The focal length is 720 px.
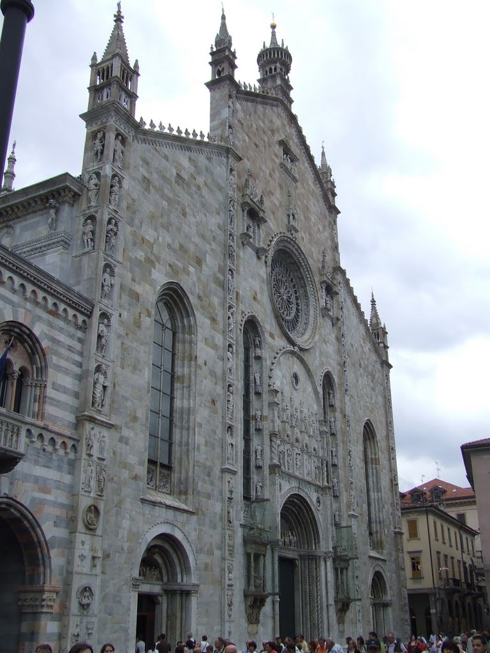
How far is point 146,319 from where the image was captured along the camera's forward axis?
2011 centimetres

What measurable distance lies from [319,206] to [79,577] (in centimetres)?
2467

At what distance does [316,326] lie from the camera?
32.3 meters

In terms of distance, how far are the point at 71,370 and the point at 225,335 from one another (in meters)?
7.77

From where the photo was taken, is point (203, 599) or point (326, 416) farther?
point (326, 416)

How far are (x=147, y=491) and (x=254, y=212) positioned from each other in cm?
1268

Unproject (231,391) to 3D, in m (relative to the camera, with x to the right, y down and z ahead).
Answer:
(-0.45, 2.12, 23.48)

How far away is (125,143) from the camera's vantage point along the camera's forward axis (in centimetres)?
2109

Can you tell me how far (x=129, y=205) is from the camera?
67.6ft

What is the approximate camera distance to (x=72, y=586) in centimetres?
1545

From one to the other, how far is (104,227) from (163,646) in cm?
1037

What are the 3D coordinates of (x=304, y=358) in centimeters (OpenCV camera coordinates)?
(245, 134, 2988)

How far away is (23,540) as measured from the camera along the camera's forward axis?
1512cm

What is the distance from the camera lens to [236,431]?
76.5 feet

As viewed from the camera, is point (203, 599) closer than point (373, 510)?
Yes

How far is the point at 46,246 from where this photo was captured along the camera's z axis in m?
19.5

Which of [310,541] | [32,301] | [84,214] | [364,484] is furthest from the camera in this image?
[364,484]

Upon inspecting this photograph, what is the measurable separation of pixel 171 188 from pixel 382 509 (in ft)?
69.9

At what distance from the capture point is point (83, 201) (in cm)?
1966

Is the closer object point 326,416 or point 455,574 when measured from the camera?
point 326,416

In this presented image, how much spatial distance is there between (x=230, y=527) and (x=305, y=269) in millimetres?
14061

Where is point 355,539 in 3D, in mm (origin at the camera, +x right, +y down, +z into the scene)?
(4745, 9202, 30984)

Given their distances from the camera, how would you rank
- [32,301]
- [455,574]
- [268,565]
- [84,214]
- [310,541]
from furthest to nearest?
[455,574], [310,541], [268,565], [84,214], [32,301]
